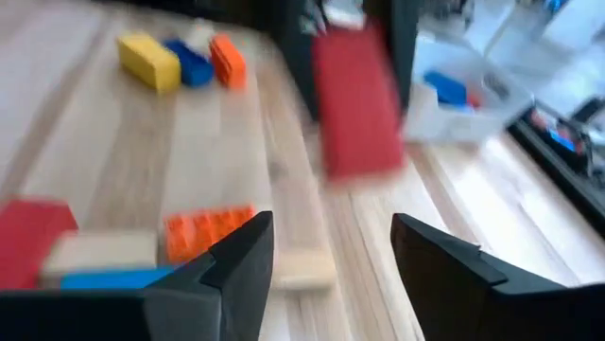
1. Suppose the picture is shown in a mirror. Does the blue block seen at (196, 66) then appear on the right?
yes
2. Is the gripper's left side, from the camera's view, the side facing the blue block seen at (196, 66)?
yes
